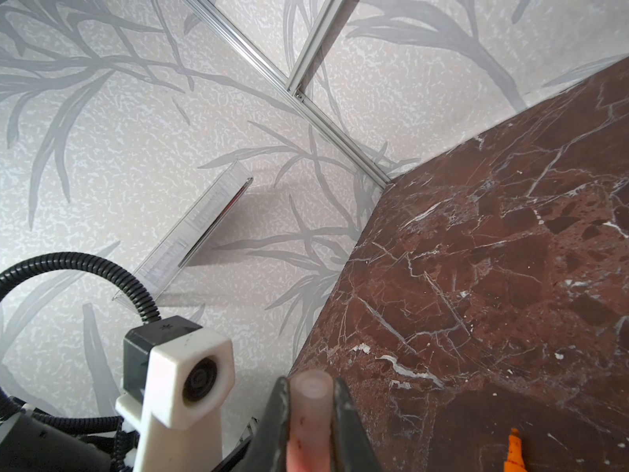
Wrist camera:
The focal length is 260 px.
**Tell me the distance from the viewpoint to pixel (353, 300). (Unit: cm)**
57.9

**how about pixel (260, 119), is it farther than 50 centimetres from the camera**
yes

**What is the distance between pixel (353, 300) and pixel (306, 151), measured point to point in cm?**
43.7

